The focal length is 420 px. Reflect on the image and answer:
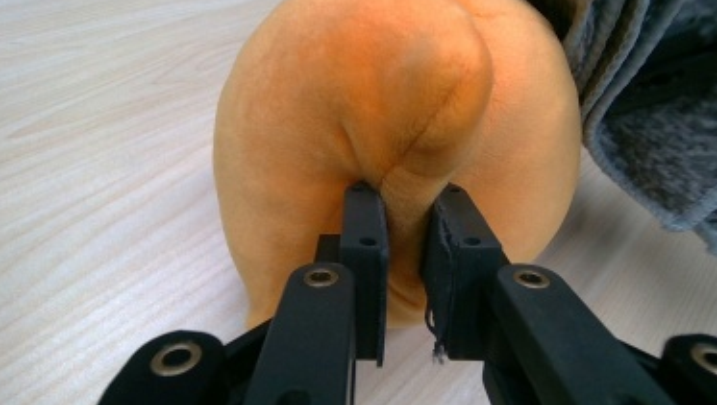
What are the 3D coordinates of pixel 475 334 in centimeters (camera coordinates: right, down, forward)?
(2.3, 2.6, 8.1)

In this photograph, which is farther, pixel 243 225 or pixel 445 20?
pixel 243 225

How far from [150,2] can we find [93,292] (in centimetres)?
21.5

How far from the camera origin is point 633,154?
0.491ft

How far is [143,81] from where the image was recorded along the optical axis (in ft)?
0.79

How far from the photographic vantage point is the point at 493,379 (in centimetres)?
7.4

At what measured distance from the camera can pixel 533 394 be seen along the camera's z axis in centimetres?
6.6

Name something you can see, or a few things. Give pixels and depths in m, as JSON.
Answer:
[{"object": "orange cloth", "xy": [383, 108], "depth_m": 0.087}]

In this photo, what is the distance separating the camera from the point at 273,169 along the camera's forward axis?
99 millimetres

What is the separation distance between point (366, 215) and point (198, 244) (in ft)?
0.41

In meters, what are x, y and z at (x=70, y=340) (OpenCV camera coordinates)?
(-0.107, 0.051, 0.156)

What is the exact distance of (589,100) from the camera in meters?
0.14

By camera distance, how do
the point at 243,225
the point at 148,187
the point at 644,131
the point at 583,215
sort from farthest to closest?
the point at 583,215 → the point at 148,187 → the point at 644,131 → the point at 243,225

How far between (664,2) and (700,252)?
0.542 feet

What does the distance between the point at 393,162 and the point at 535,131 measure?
36 mm

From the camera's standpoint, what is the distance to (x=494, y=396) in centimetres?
7.3

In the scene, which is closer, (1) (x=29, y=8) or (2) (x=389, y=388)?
(2) (x=389, y=388)

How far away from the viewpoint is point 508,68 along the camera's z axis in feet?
0.33
